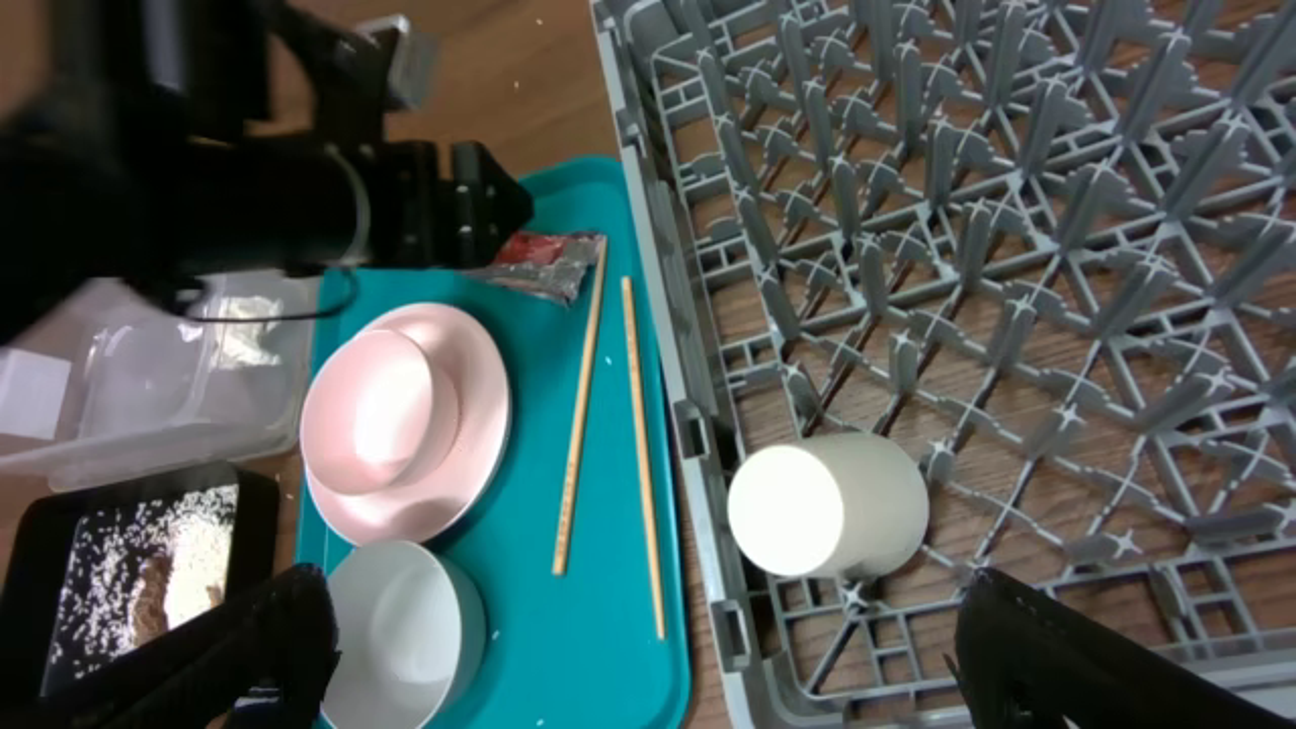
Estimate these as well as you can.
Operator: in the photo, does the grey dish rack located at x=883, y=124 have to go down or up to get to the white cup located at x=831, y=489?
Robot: Down.
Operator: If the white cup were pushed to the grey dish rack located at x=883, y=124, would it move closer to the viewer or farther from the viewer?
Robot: Farther.
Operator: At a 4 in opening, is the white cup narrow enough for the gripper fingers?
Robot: Yes.
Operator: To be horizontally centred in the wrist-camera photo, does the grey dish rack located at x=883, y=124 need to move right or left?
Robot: Left.
